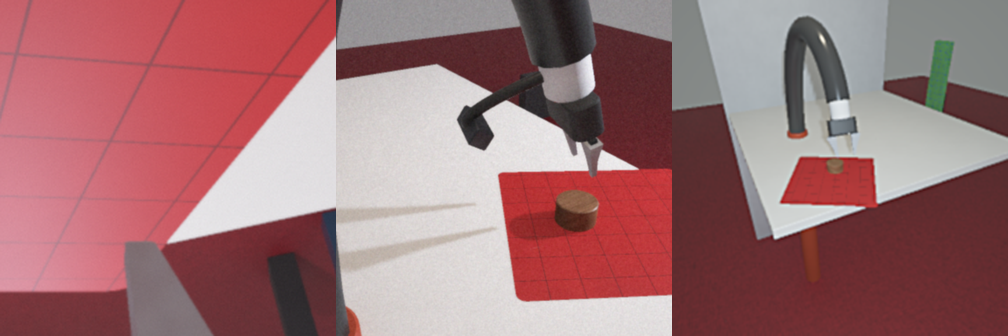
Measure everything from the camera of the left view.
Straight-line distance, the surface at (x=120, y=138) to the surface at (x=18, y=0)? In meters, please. Approximately 0.070 m.
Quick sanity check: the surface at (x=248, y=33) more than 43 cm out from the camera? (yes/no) No.
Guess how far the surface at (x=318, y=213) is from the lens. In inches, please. Approximately 100.1 in.
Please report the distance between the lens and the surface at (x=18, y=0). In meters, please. Approximately 0.163 m.
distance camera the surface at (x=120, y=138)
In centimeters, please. Approximately 22.3 cm.
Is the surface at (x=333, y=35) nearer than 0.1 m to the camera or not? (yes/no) No.
